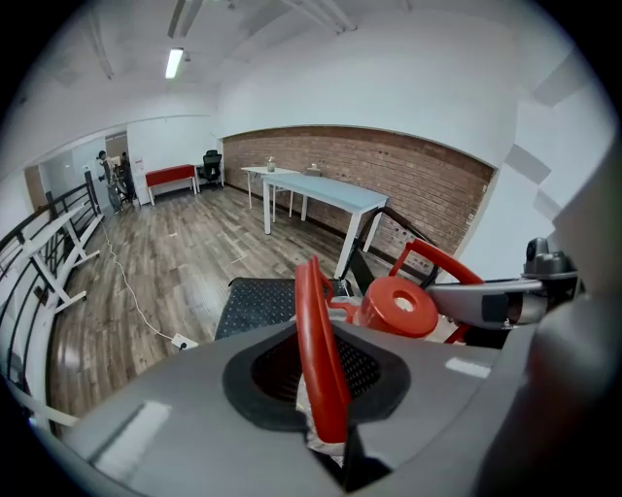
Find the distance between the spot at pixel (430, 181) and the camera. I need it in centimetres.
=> about 110.9 cm
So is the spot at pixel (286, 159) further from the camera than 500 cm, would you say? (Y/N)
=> N
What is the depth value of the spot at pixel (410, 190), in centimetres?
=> about 126.8 cm
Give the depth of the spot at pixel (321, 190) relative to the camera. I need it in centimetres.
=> about 114.5 cm
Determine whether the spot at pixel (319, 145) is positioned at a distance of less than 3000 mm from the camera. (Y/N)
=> Y
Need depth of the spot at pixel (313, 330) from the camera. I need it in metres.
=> about 0.075 m
